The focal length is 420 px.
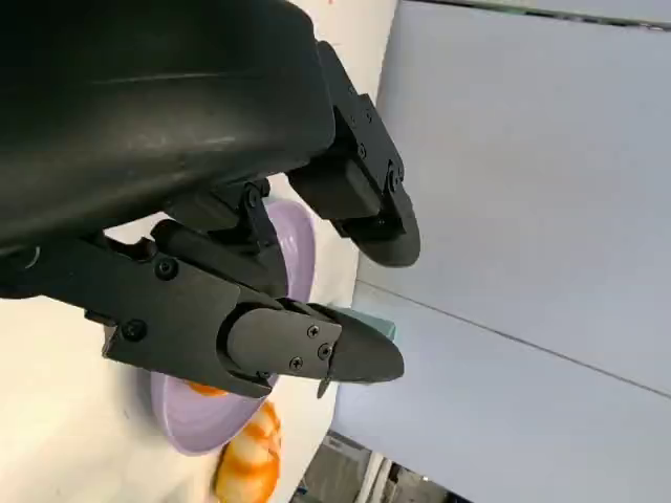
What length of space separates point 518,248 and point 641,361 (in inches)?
8.35

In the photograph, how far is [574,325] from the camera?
0.538 metres

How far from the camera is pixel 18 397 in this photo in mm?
181

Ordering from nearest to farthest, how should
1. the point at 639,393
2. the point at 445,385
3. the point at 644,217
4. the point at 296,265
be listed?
the point at 296,265
the point at 644,217
the point at 639,393
the point at 445,385

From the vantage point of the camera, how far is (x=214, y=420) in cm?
33.4

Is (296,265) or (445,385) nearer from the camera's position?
(296,265)

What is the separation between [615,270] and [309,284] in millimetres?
369

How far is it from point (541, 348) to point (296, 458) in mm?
409

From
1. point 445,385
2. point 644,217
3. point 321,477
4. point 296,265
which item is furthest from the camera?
point 321,477

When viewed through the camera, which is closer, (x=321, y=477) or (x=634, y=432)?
(x=634, y=432)

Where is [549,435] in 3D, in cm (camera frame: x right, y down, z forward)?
(31.7, 27.8, 62.1)

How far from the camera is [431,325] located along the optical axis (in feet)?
2.071

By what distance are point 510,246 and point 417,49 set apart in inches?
10.54

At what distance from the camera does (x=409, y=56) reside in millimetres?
485

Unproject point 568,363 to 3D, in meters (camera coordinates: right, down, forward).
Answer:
(0.313, 0.152, 0.563)

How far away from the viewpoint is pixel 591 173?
45.7cm

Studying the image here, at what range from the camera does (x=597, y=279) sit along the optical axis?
0.502 meters

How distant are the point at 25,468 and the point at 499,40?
0.523m

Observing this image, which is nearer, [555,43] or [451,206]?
[555,43]

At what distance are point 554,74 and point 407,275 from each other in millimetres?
313

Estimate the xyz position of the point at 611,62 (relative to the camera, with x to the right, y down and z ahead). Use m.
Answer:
(0.271, -0.192, 0.409)

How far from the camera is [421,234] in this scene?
57.3 centimetres

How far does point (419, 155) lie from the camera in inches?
20.83
